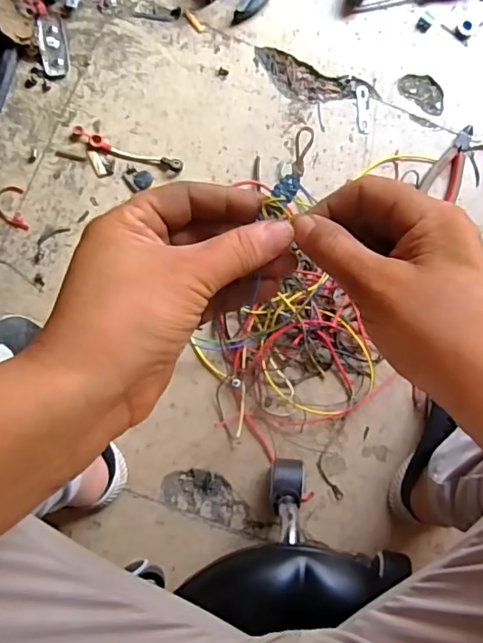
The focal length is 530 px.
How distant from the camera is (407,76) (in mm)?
706

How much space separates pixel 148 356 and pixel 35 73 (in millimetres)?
624

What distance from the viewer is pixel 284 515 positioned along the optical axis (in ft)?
1.92

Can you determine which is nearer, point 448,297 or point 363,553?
point 448,297

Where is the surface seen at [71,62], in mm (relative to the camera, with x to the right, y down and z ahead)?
(-218, -335, 701)

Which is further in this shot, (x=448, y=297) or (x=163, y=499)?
(x=163, y=499)

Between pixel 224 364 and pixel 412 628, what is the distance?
378 millimetres

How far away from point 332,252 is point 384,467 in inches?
20.41

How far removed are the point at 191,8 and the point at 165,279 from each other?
63.4 centimetres

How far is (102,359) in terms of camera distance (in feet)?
0.69

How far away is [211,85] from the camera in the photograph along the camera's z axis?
706 mm

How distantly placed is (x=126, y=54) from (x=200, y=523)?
612mm

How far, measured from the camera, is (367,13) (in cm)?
71.1

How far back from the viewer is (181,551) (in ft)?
2.22

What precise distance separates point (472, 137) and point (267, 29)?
1.037ft

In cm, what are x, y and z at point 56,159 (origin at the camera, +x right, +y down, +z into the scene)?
(-23.4, -20.7, 69.8)

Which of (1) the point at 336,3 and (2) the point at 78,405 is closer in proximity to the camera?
(2) the point at 78,405

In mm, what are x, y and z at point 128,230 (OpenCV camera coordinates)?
(-50, -41, 242)

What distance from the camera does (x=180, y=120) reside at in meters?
0.70

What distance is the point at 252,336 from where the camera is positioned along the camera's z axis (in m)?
0.68

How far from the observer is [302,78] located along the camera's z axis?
711mm
